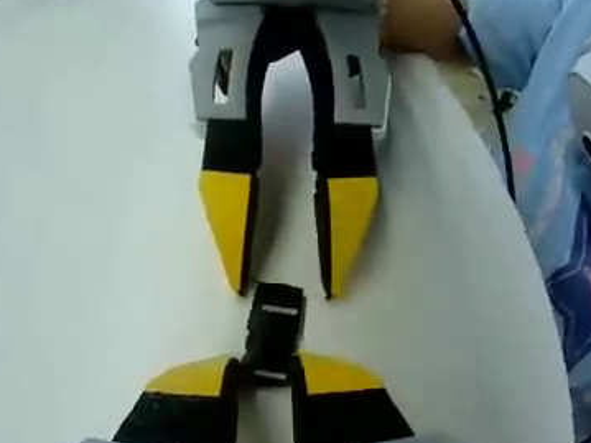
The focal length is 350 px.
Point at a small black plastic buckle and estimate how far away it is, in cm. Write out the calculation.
Position in the image: (274, 326)
Edges: (247, 331), (300, 338)
Apparent span = √((300 − 247)² + (338 − 331)²) = 53 px
True span ≈ 2.1 cm
Depth = focal length × true span ÷ apparent span = 350 × 2.1 ÷ 53 = 13.9 cm
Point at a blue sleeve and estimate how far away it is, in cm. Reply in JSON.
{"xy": [514, 9], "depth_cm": 21.4}
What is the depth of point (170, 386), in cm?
8.0
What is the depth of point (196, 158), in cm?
20.6
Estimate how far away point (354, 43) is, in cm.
14.0
